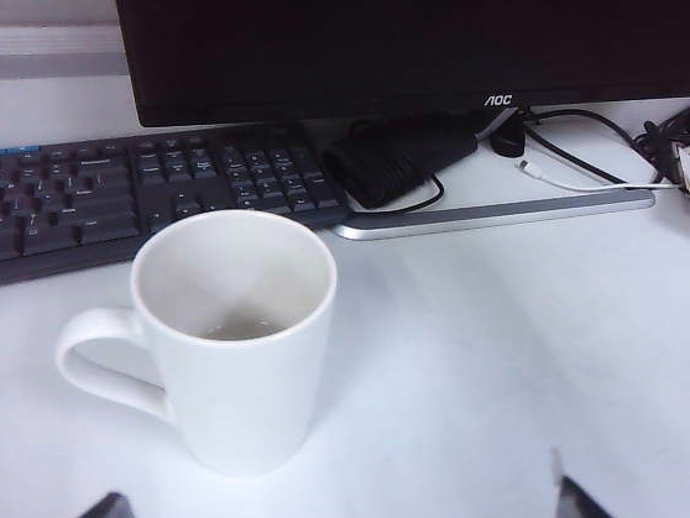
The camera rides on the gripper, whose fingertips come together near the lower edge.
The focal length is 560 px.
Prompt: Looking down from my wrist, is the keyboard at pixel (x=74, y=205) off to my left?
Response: Yes

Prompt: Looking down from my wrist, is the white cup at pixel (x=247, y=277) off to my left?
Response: Yes

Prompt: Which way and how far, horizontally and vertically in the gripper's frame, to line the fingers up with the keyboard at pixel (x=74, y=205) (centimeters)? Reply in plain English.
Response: The in-plane displacement from the gripper axis to the keyboard at pixel (x=74, y=205) amounts to 21.7 cm to the left and 6.8 cm down.

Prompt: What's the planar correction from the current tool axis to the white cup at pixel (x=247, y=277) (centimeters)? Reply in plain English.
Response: To center the white cup at pixel (x=247, y=277) on the tool axis, the gripper moves 6.8 cm to the left and 6.1 cm down.

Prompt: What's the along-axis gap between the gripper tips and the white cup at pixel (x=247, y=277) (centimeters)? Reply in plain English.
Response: The approach-axis offset between the TCP and the white cup at pixel (x=247, y=277) is 18.8 cm.

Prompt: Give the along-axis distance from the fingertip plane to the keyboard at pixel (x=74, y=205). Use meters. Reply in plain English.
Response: Ignoring sideways offset, the keyboard at pixel (x=74, y=205) is ahead of the fingertips along the tool axis by 0.304 m.

